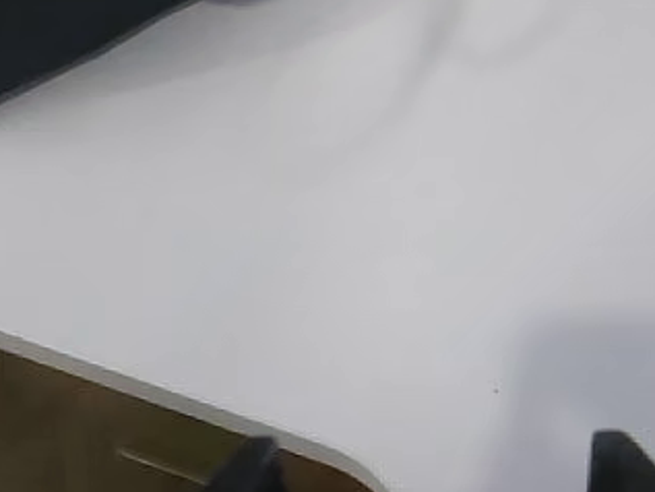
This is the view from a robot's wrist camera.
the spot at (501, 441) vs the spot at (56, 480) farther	spot at (56, 480)
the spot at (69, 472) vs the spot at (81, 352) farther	spot at (69, 472)
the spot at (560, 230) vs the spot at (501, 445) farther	spot at (560, 230)
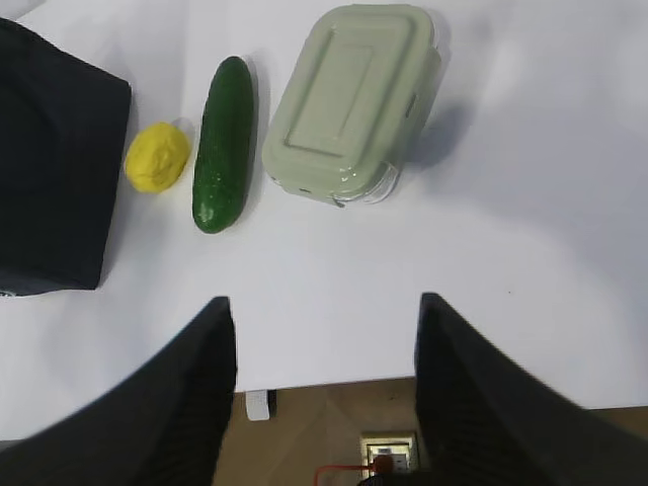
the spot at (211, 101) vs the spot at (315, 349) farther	spot at (211, 101)
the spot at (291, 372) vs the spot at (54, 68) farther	spot at (54, 68)
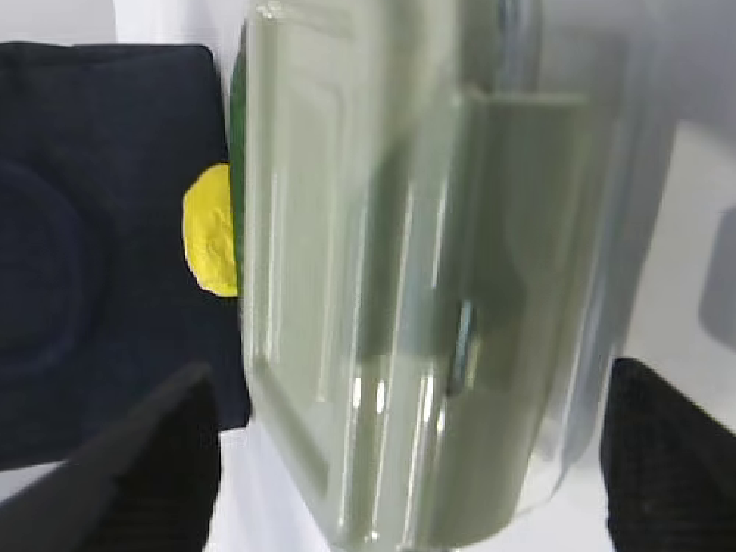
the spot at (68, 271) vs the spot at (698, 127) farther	spot at (68, 271)
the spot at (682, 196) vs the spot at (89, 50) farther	spot at (89, 50)
